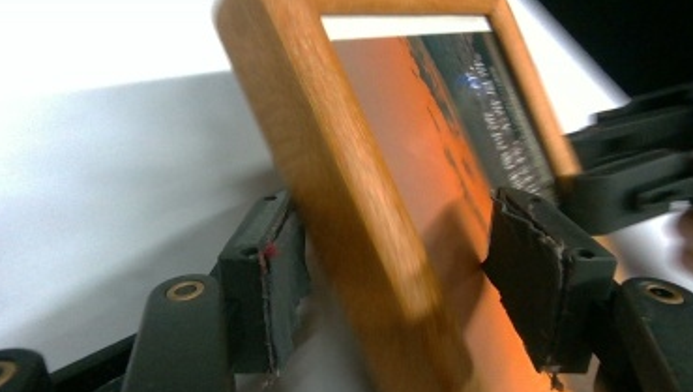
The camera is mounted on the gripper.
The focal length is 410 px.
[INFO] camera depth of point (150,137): 122 millimetres.
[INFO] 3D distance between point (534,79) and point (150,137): 137 millimetres.
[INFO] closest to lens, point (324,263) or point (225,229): Point (324,263).
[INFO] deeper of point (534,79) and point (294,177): Point (534,79).
